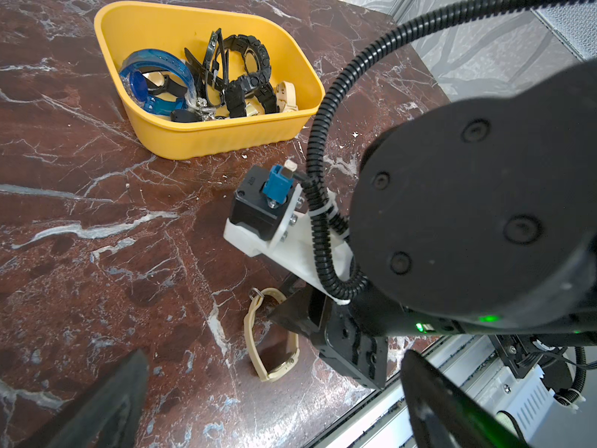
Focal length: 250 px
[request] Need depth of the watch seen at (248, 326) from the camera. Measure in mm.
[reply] 230 mm
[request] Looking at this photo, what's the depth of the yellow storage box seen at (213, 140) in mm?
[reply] 262 mm
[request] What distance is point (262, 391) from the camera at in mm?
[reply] 224 mm
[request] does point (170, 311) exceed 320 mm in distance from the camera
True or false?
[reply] false
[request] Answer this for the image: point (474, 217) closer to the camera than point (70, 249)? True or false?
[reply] true
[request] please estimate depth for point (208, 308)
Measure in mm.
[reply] 229 mm
